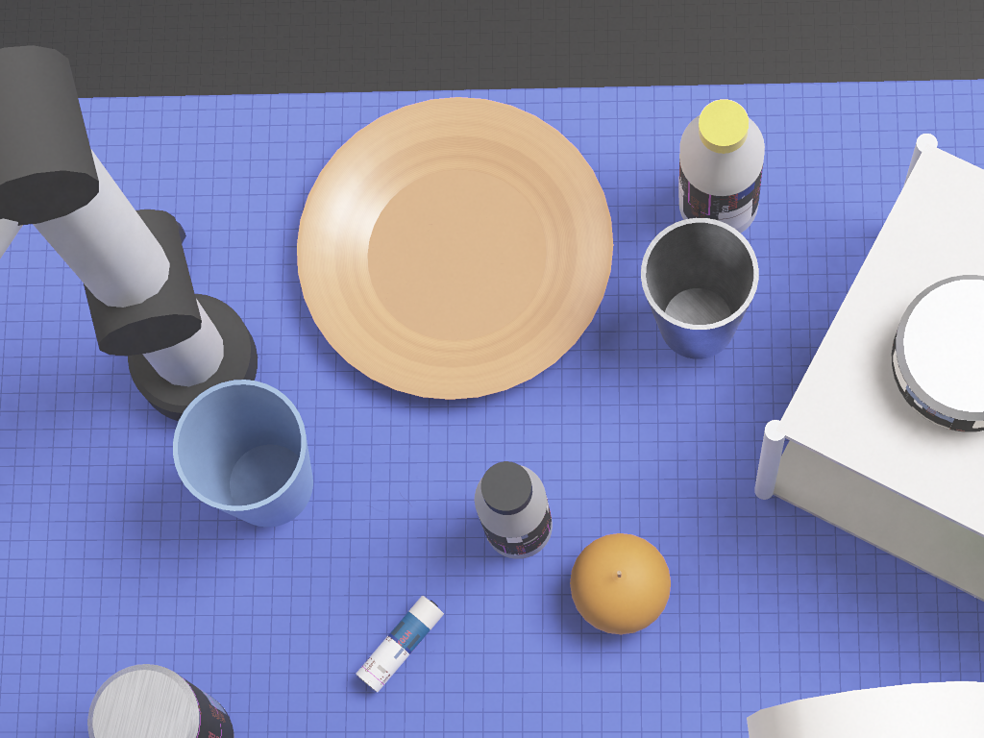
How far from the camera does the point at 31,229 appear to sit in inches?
61.41

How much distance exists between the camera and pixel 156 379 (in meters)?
1.489

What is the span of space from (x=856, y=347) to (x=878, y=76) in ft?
3.221

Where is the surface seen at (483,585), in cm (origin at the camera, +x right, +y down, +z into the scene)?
(-0.5, 13.8, 147.3)

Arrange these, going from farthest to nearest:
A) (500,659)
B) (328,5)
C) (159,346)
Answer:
(328,5) > (500,659) > (159,346)

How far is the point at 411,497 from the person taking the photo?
149.2 centimetres

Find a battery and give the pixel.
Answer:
(400, 643)

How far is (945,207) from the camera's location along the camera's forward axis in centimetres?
134.9

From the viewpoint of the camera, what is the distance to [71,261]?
124.0cm

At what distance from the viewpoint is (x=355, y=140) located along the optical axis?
1536 millimetres

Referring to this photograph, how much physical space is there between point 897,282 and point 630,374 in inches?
8.87

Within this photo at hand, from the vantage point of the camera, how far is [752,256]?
1408 millimetres

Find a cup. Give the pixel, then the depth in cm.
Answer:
[699, 284], 150.5 cm

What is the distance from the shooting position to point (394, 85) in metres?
2.293

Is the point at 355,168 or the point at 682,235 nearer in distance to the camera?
the point at 682,235

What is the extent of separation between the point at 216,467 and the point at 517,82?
2.971 ft

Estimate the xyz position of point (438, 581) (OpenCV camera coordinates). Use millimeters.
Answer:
(-34, 136, 1476)

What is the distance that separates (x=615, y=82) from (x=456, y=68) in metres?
0.158

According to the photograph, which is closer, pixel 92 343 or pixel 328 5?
pixel 92 343
